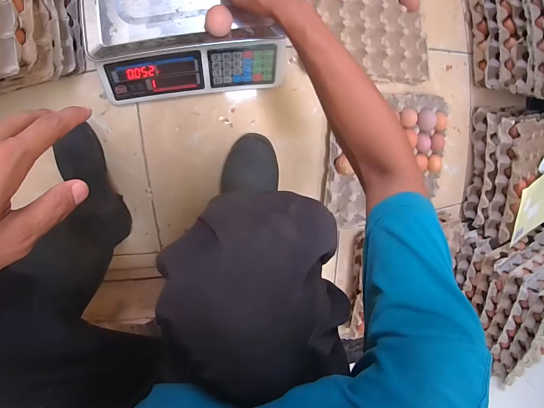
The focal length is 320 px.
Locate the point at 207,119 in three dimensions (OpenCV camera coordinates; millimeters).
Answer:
(-121, -160, 572)

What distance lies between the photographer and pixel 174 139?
57.2 centimetres

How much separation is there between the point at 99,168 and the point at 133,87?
6.22 inches

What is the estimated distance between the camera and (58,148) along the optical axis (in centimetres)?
48.2

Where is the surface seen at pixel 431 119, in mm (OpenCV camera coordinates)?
(361, -170, 615)

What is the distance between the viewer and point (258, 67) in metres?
0.507

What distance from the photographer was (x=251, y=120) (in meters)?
0.586

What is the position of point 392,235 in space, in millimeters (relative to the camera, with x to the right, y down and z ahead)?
(109, 30, 268)

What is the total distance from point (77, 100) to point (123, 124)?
0.108m

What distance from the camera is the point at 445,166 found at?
73.9 centimetres

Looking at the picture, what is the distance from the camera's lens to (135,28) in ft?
1.280

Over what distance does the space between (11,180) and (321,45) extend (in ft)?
1.085

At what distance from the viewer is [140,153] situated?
0.570 meters

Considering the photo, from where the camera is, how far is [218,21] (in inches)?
15.63

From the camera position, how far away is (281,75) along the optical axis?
539 millimetres

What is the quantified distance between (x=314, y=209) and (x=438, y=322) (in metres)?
0.132

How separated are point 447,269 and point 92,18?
0.559 m
